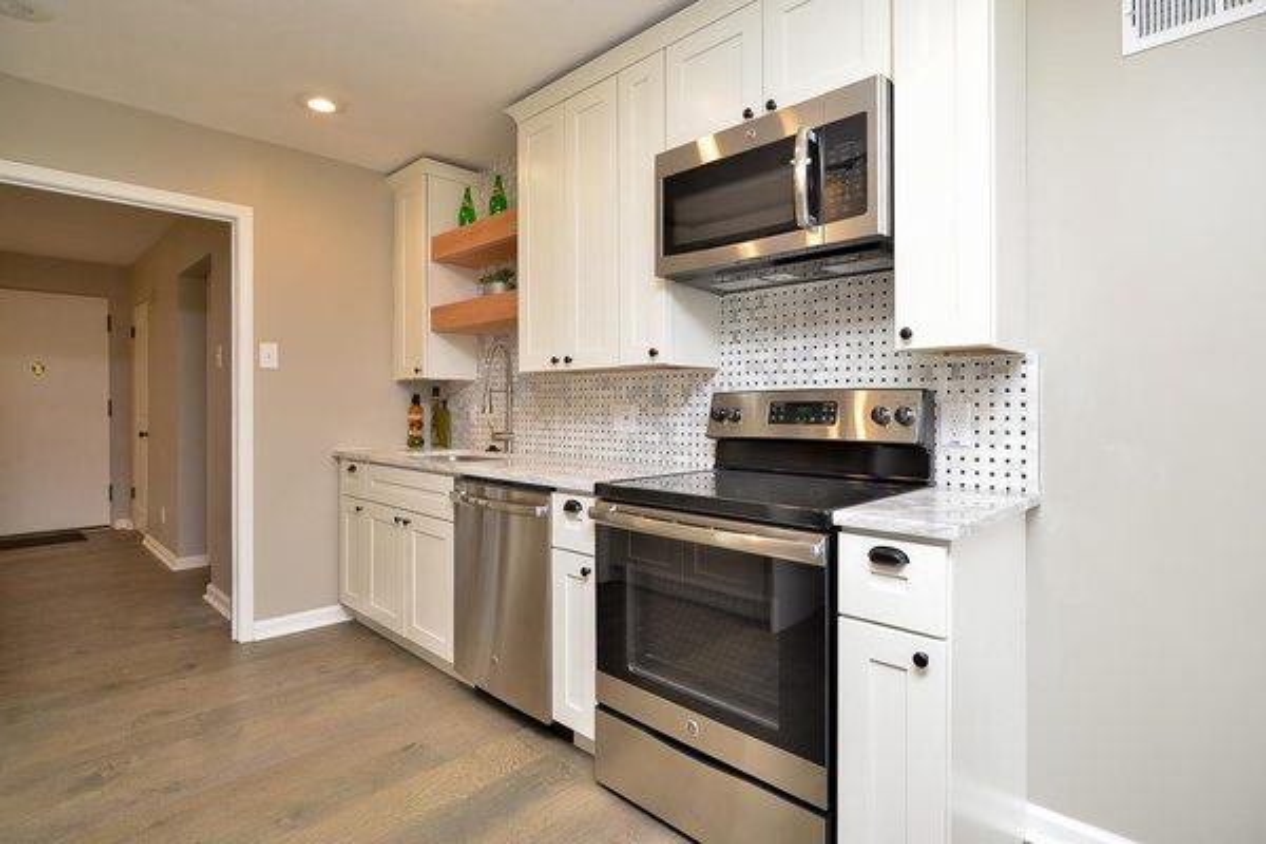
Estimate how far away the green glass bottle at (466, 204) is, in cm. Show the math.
Opposite edges: (464, 188), (467, 225)
Physical size ≈ 19.3 cm
Size in pixels = √((467 - 464)² + (225 - 188)²) = 37 px
Focal length ≈ 660 px
Distance from the camera = focal length · physical size / size in pixels = 660 · 19.3 / 37 = 344.3 cm
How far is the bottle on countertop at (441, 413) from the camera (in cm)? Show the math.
Opposite edges: (441, 387), (441, 448)
Physical size ≈ 35.6 cm
Size in pixels = 448 - 387 = 61 px
Distance from the camera = focal length · physical size / size in pixels = 660 · 35.6 / 61 = 385.2 cm
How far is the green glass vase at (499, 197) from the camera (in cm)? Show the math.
Opposite edges: (498, 173), (498, 214)
Physical size ≈ 19.8 cm
Size in pixels = 214 - 173 = 41 px
Distance from the camera = focal length · physical size / size in pixels = 660 · 19.8 / 41 = 318.7 cm
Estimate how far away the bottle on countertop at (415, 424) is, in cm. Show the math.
Opposite edges: (415, 393), (415, 449)
Physical size ≈ 32.0 cm
Size in pixels = 449 - 393 = 56 px
Distance from the camera = focal length · physical size / size in pixels = 660 · 32.0 / 56 = 377.1 cm
